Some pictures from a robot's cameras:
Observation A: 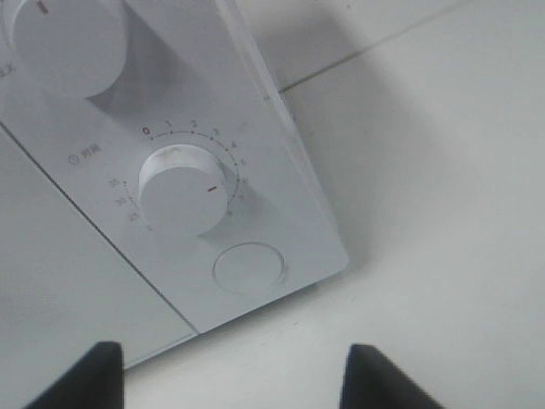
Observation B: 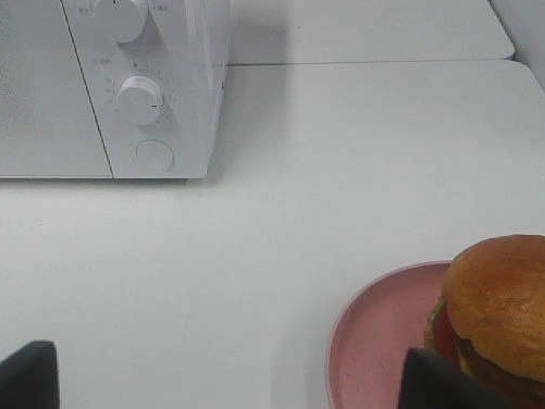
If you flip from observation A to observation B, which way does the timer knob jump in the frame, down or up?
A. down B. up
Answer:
B
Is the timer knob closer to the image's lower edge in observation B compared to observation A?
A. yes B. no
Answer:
B
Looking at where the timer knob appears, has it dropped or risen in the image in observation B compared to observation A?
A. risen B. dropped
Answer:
A
